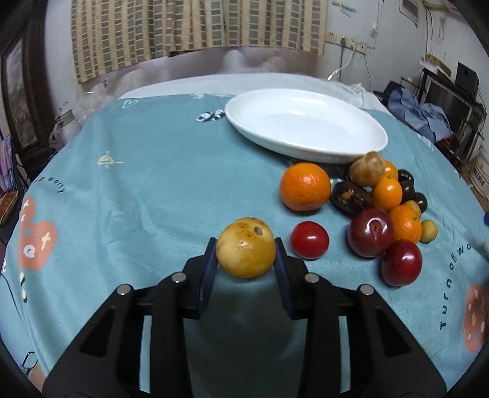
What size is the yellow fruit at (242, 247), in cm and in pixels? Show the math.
True span ≈ 3.3 cm
Opposite edges: (216, 247), (275, 247)
Span in pixels = 275 - 216 = 59 px
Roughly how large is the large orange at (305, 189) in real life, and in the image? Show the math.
True span ≈ 4.1 cm
Opposite edges: (305, 162), (305, 211)
Span in pixels = 211 - 162 = 49 px
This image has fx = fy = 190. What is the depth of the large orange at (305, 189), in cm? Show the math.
Distance = focal length · true span / span in pixels = 190 · 4.1 / 49 = 15.9 cm
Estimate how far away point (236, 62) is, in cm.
87.6
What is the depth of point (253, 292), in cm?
12.0
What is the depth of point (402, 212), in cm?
12.9
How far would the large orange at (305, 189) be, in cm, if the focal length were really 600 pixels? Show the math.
Distance = focal length · true span / span in pixels = 600 · 4.1 / 49 = 50.2 cm
